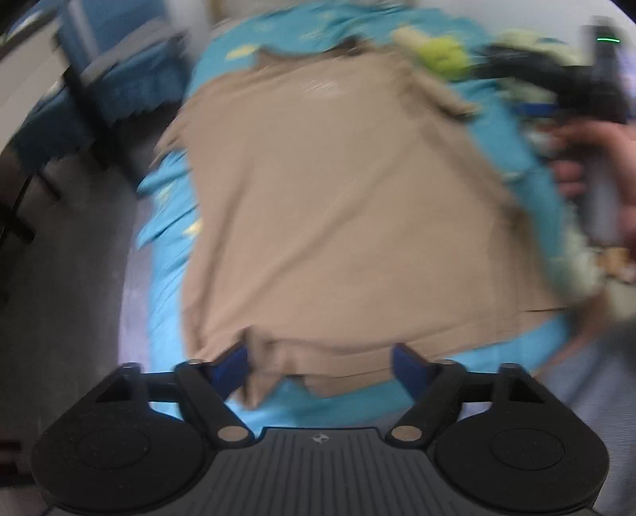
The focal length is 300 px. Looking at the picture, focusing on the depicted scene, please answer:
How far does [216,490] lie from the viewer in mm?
41

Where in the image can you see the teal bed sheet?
(166, 237)

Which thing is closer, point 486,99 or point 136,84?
point 486,99

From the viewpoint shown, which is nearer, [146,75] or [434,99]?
[434,99]

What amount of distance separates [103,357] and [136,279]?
29.3 cm

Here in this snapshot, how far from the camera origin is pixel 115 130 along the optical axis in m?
0.717

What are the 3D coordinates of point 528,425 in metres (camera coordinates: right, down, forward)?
(0.052, 0.037, 0.054)

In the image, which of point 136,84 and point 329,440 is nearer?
point 329,440

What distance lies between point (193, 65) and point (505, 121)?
1123 mm

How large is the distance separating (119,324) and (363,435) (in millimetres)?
1011

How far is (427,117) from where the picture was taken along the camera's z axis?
331 mm

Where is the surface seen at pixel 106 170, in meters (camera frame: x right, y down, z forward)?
(-1.095, -0.549, 1.158)

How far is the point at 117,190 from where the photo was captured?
111.1cm

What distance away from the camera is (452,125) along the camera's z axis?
0.321 m

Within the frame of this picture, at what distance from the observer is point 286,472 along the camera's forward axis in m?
0.048

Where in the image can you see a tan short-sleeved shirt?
(337, 206)

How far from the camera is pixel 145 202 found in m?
1.048

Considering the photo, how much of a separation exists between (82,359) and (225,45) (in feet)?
3.884

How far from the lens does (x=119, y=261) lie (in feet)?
3.029
